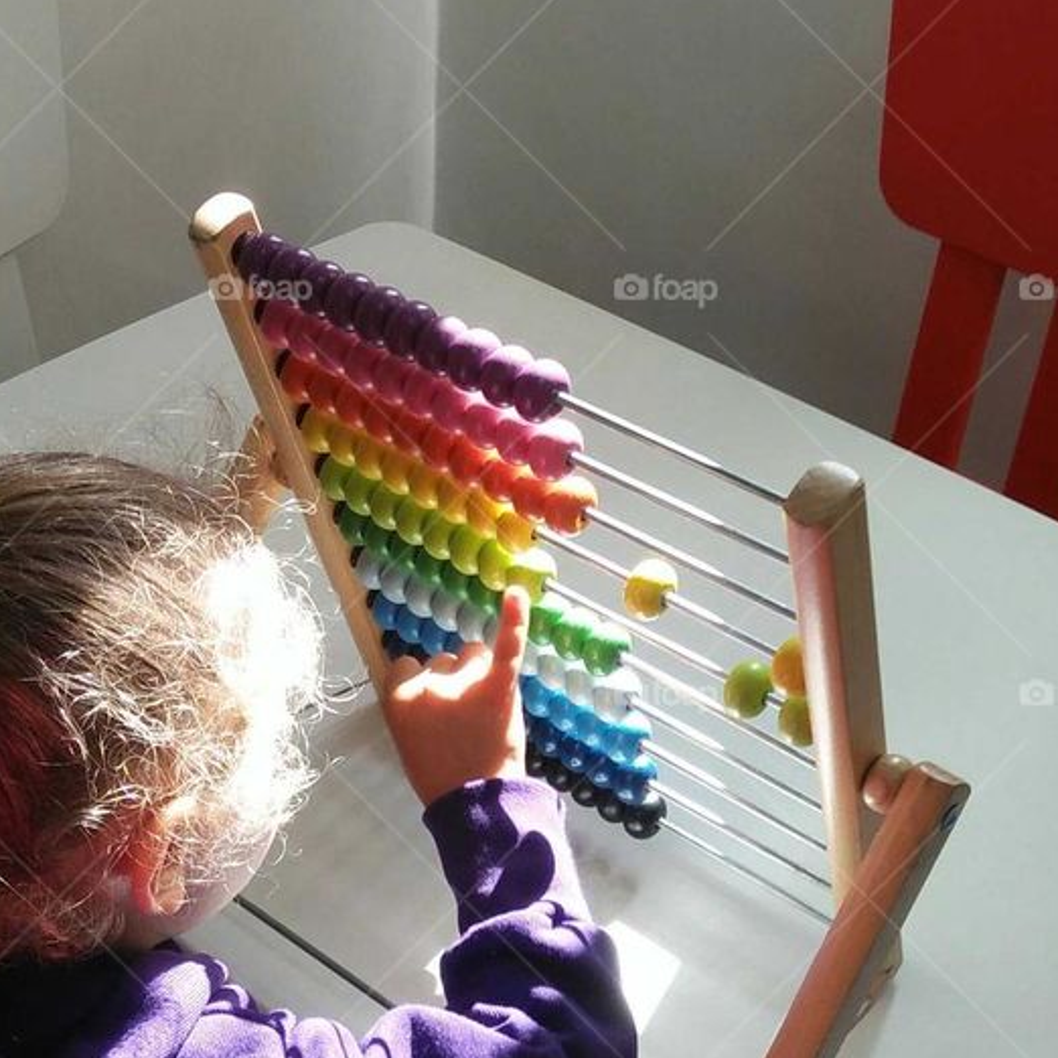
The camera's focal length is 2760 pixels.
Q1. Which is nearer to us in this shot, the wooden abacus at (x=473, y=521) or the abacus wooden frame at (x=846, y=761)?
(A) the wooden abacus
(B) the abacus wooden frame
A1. (B)

